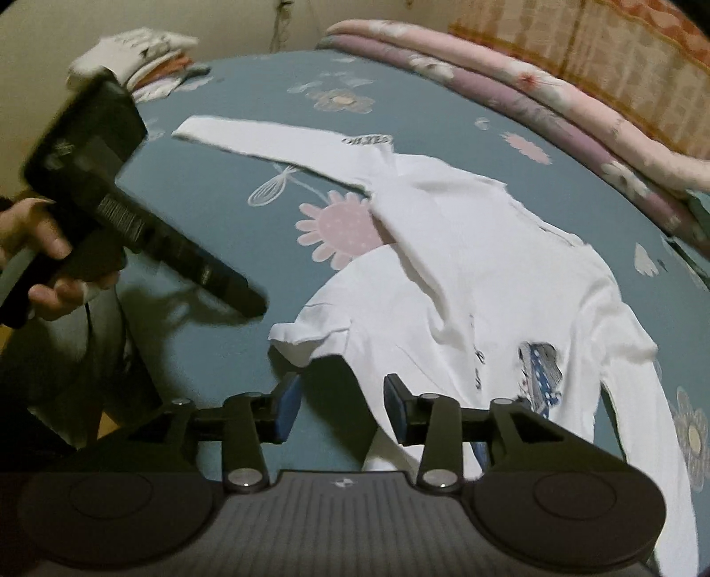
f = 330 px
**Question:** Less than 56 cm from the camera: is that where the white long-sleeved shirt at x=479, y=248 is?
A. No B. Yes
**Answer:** B.

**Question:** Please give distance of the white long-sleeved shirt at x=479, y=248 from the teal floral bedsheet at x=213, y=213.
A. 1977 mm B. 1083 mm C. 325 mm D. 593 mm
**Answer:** C.

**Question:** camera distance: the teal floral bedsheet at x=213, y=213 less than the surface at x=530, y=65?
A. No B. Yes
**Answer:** B.

